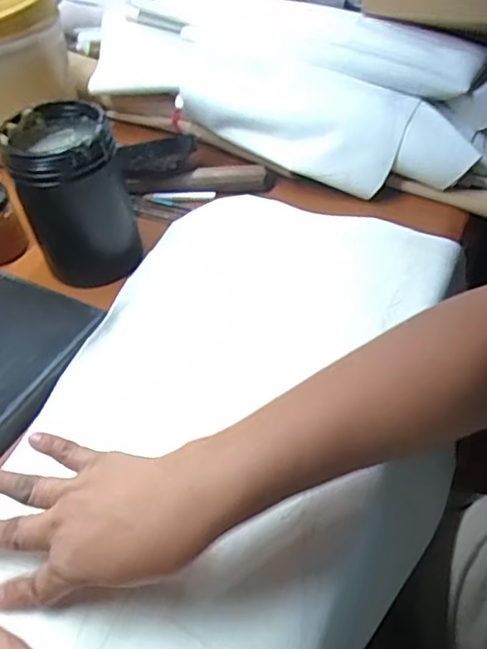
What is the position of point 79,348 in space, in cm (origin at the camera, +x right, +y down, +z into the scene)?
(-13.7, 2.1, 46.9)

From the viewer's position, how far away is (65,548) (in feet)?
1.01

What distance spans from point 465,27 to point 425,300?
0.36 m

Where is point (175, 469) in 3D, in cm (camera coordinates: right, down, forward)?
(-3.8, 8.0, 30.8)

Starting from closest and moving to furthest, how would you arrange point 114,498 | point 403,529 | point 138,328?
point 114,498
point 403,529
point 138,328

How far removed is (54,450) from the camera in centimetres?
36.4

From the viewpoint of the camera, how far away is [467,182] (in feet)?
1.93

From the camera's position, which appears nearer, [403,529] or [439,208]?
[403,529]

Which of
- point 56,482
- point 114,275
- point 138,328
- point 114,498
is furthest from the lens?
point 114,275

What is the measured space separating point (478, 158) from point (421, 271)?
136mm

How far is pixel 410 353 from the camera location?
32.0cm

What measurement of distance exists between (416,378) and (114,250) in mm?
331

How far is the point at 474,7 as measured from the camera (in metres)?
0.62

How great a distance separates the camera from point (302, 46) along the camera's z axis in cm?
62.0

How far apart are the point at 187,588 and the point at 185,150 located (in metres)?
0.43

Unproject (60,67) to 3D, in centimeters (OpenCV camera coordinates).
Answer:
(-21.1, -29.5, 65.9)

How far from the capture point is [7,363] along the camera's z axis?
45.2 cm

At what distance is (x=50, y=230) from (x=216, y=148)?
244mm

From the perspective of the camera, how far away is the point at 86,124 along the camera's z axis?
50.5 centimetres

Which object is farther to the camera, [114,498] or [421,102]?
[421,102]

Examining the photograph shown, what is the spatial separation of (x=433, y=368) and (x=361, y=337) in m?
0.18

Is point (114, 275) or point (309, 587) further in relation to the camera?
point (114, 275)

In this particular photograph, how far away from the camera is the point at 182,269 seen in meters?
0.52
